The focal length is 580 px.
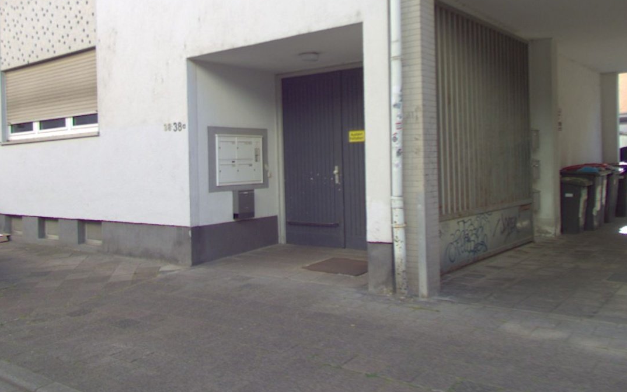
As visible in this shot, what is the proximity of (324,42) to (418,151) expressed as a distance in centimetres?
205

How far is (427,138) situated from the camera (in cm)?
570

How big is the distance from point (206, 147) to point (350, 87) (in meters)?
2.21

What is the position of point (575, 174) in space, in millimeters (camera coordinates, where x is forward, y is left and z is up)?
(10707, -4489, 377)

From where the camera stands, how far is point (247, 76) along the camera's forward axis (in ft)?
27.9

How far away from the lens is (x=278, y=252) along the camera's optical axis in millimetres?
8606

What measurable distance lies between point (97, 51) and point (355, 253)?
4.85 m

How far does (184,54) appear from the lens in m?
7.46

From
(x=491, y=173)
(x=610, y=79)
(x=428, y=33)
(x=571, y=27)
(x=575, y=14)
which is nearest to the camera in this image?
(x=428, y=33)

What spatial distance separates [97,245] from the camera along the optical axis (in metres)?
9.06

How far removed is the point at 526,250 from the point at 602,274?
1644mm

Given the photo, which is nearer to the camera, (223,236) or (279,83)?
(223,236)

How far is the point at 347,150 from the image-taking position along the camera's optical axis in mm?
8487

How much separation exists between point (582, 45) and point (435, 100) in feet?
20.5

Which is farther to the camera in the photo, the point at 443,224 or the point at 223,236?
the point at 223,236

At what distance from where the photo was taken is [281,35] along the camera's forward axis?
6496mm

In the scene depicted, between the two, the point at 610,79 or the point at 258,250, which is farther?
the point at 610,79

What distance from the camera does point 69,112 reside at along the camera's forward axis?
925 cm

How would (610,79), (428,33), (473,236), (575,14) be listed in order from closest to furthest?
(428,33) → (473,236) → (575,14) → (610,79)

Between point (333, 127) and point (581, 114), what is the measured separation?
268 inches

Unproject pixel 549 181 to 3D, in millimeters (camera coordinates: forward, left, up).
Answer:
(9904, -3739, 247)

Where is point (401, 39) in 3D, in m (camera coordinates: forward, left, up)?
(5.62, -0.82, 1.45)

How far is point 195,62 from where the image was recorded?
24.9ft
